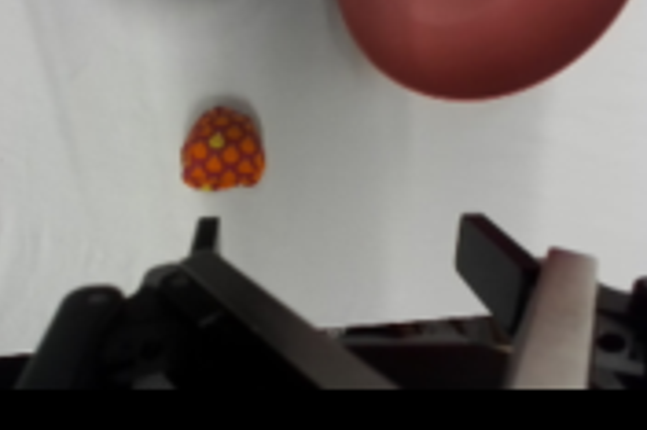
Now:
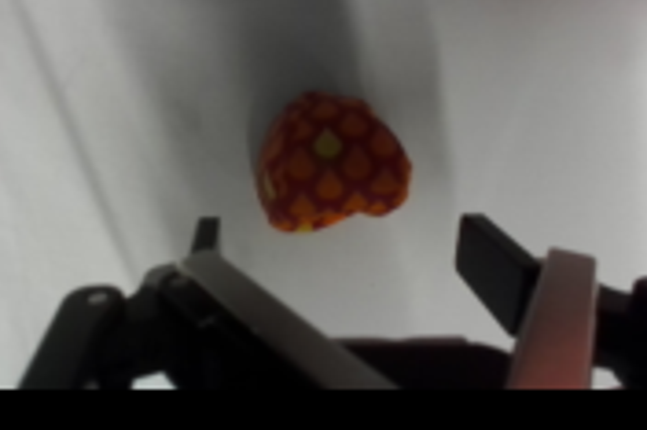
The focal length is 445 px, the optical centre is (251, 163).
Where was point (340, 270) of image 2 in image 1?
[231, 219]
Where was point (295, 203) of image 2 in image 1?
[194, 172]
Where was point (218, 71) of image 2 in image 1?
[168, 84]
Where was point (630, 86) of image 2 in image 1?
[416, 133]
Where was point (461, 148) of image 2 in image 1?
[312, 154]
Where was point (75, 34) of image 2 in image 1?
[82, 48]
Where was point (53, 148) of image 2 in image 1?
[59, 115]
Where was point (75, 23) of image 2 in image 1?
[83, 42]
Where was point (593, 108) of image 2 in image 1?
[393, 142]
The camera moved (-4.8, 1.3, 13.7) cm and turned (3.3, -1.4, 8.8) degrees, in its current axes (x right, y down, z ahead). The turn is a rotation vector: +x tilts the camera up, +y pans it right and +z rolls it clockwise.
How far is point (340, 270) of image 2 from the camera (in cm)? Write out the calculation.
In image 1: (231, 219)
Lens distortion: small
With the camera's turn undone = (231, 219) rotated by (-3.3, 1.4, -8.8) degrees = (253, 247)
Shift in x = 253 - 340 = -87 px
Pixels from centre = 253 - 251 = 2 px
Depth = (focal length * move right - pixels from centre * move ahead) / shift = (445 * (-4.8) - 2 * 13.7) / (-87) = (-2136 - 27.4) / (-87) = -2163.4 / (-87) = 24.9 cm
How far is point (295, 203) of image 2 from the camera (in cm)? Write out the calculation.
In image 1: (194, 172)
Lens distortion: small
With the camera's turn undone = (194, 172) rotated by (-3.3, 1.4, -8.8) degrees = (209, 205)
Shift in x = 209 - 295 = -86 px
Pixels from centre = 209 - 251 = -42 px
Depth = (focal length * move right - pixels from centre * move ahead) / shift = (445 * (-4.8) - (-42) * 13.7) / (-86) = (-2136 - (-575.4)) / (-86) = -1560.6 / (-86) = 18.1 cm
